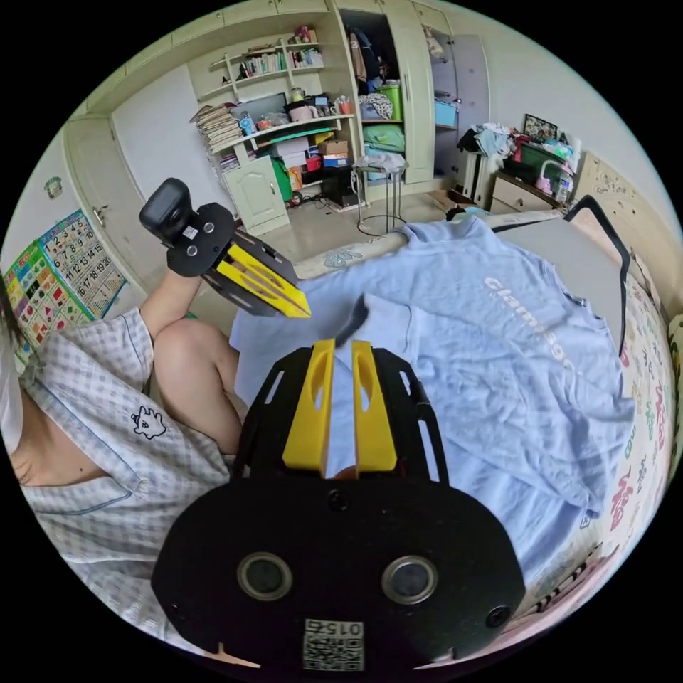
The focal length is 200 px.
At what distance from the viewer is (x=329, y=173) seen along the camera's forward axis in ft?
5.183

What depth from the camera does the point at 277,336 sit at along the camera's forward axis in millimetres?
330

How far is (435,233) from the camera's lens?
1.455 feet

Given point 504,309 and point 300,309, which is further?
point 504,309

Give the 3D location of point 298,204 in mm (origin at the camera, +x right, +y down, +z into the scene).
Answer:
(-518, -1649, 2000)

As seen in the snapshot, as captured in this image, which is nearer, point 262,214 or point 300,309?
point 300,309

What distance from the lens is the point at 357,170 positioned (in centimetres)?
109.6

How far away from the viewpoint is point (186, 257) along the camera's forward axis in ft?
0.440

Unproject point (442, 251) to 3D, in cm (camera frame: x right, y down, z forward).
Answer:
(22.8, -21.3, 39.7)

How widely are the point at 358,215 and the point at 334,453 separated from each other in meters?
1.849

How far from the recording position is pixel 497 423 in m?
0.201

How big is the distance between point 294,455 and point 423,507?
43mm

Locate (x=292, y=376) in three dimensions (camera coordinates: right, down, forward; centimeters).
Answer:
(-2.4, 1.5, 9.1)

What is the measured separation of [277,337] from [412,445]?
0.987 feet

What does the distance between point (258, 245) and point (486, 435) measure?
1.084 ft

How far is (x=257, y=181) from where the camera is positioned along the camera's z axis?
51.28 inches

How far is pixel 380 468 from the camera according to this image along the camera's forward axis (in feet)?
0.186

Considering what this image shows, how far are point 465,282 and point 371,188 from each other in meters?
1.979

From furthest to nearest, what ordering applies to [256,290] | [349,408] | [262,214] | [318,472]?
1. [262,214]
2. [349,408]
3. [256,290]
4. [318,472]

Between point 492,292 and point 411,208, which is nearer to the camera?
point 492,292

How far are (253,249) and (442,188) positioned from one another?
277.8cm

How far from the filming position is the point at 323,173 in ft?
5.445

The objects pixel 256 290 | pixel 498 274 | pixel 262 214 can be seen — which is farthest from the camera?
pixel 262 214
